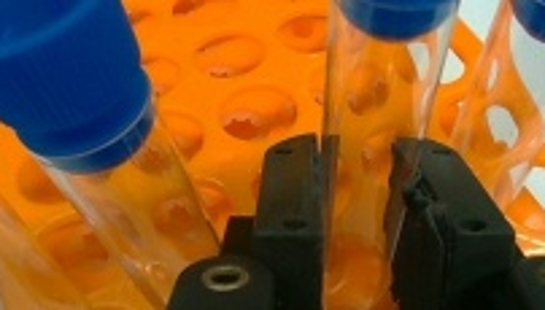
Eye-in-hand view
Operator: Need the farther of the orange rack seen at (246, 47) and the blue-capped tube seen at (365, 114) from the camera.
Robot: orange rack
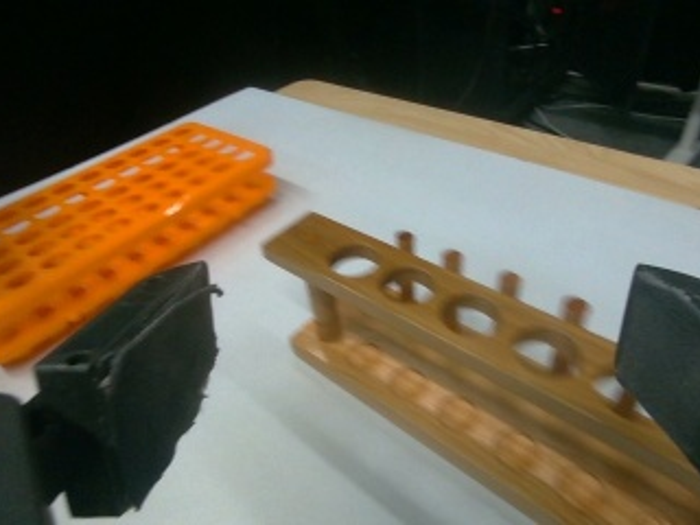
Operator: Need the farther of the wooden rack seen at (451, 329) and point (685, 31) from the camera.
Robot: point (685, 31)
